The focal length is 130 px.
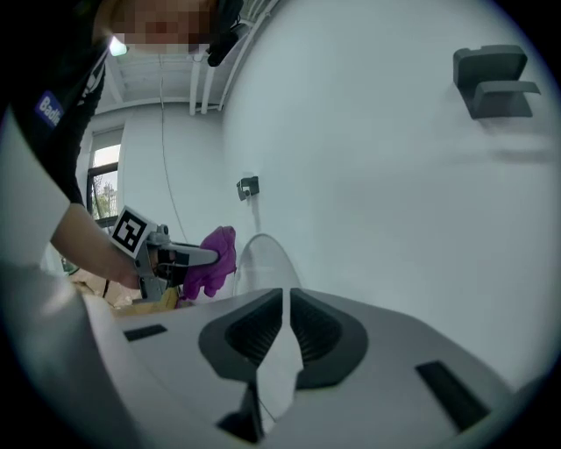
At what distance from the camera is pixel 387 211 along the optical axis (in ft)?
0.90

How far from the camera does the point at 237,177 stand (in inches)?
47.63

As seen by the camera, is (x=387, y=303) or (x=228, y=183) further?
(x=228, y=183)

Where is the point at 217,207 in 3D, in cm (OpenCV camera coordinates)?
(-90.5, -23.6, 168.2)

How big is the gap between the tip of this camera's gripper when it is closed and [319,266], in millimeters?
433

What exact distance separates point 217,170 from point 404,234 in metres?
2.03

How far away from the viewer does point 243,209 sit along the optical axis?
114.1 cm

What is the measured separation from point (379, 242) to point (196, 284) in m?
0.42

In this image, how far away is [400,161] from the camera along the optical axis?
0.23 metres

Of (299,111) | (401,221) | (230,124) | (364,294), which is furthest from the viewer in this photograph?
(230,124)

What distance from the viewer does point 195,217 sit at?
1.53m

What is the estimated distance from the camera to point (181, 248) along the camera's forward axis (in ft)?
0.60

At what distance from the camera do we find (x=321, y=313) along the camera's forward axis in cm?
7.0

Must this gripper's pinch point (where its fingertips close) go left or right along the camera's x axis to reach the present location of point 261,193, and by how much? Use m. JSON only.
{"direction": "left", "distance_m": 0.136}

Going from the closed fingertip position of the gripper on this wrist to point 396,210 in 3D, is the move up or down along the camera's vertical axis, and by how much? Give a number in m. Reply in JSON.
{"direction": "up", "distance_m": 0.087}

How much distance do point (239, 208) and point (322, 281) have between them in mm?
994

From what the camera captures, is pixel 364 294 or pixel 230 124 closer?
pixel 364 294

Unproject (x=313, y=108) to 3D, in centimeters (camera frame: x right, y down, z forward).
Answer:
(10.8, -43.2, 39.1)

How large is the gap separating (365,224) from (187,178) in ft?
6.50

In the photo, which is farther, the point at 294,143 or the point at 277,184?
the point at 277,184

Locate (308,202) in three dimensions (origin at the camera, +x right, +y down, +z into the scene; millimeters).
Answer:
(96, -87, 501)

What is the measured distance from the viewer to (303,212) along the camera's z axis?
0.53 metres

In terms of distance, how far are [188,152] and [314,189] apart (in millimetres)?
1932

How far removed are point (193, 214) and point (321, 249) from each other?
5.567 feet

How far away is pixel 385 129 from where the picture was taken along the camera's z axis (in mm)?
231

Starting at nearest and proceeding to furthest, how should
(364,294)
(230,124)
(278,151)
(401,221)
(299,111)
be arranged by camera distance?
(401,221), (364,294), (299,111), (278,151), (230,124)

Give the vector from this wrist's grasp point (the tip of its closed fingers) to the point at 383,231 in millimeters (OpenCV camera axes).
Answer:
(258, -37, 182)
